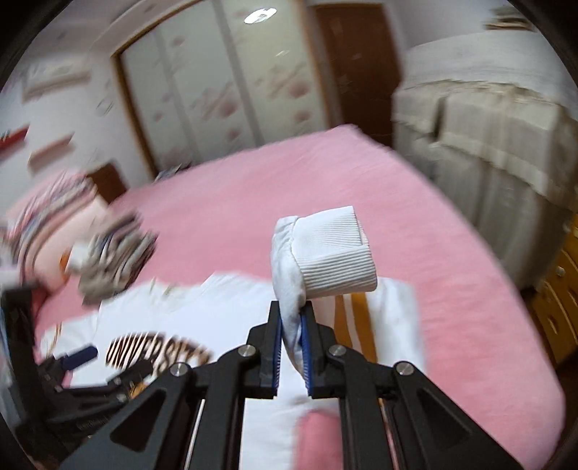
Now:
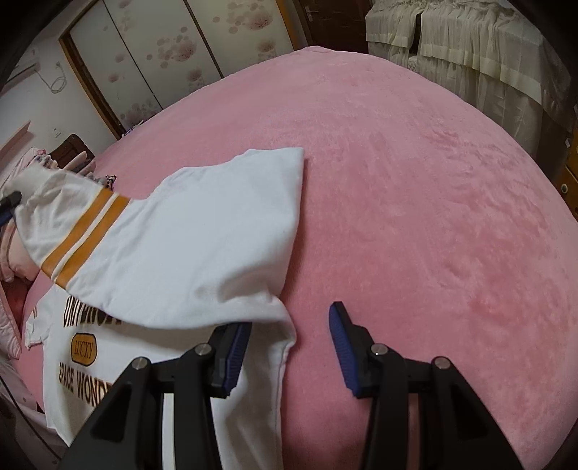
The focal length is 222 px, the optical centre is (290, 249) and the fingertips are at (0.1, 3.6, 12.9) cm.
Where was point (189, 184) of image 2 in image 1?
[240, 293]
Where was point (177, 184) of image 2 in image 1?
[227, 288]
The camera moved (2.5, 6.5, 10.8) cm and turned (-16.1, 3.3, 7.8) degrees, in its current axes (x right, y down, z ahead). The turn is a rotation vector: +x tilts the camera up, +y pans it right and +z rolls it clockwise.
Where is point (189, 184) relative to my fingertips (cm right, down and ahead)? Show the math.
Same point in image 1: (240, 293)
Lens distortion: too large to triangulate
Depth ≈ 24.3 cm
Right of the camera ≈ -12.4 cm
Down from the camera ≈ -8.0 cm
Offset = (right, down, depth) - fingertips = (-12.4, -8.0, 24.3) - (0.1, 3.6, 12.9) = (-12.5, -11.6, 11.4) cm
Between the fingers? no
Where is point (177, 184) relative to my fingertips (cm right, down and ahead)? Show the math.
Same point in image 1: (227, 288)
Lens distortion: too large to triangulate
Depth ≈ 25.2 cm
Right of the camera ≈ -14.6 cm
Down from the camera ≈ -8.4 cm
Offset = (right, down, depth) - fingertips = (-14.6, -8.4, 25.2) - (0.1, 3.6, 12.9) = (-14.7, -12.0, 12.3) cm
Between the fingers? no
